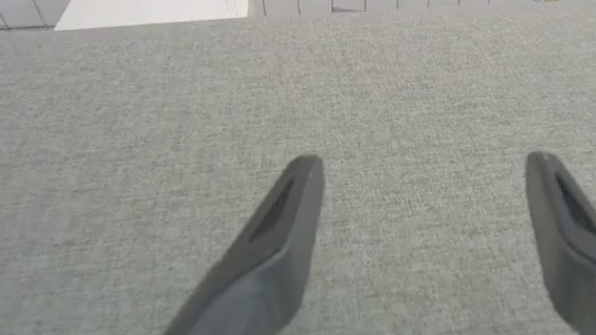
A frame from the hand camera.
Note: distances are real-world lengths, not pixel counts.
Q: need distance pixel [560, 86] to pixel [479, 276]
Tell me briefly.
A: 3.9 inches
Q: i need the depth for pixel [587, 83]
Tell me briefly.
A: The depth is 7.1 inches.
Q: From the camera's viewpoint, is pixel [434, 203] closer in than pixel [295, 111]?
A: Yes.
